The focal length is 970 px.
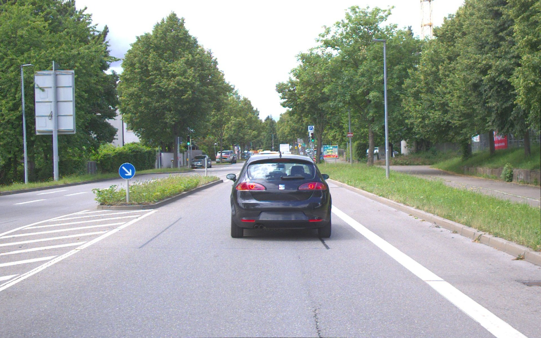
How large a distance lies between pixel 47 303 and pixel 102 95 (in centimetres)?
5504

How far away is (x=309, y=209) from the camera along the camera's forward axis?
15.5m

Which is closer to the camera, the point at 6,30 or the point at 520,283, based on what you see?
the point at 520,283

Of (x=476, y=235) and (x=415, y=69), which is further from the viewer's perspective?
(x=415, y=69)

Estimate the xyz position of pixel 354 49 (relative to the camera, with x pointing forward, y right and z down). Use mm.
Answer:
(63791, 5634, -7632)

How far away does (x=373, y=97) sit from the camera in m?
68.1

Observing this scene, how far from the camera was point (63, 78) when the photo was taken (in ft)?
175

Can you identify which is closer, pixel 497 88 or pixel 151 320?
pixel 151 320

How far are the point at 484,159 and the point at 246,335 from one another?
55192 millimetres

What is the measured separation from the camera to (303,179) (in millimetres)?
15765

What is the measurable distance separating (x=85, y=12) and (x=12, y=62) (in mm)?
8818

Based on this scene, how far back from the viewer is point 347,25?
6618cm

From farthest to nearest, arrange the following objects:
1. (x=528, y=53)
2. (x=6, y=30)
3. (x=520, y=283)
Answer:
1. (x=6, y=30)
2. (x=528, y=53)
3. (x=520, y=283)

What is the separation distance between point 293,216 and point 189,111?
210 ft

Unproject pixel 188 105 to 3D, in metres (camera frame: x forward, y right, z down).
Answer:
(77.83, -6.47, -4.81)

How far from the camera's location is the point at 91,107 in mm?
62383

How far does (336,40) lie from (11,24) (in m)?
21.6

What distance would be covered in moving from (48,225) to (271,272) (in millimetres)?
8608

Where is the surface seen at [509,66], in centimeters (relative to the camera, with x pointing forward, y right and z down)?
(4032, 1003, -413)

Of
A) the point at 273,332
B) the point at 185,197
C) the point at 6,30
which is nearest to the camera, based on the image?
the point at 273,332

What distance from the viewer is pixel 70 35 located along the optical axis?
5806 cm

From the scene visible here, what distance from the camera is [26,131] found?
183ft

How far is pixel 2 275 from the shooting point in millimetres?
11535
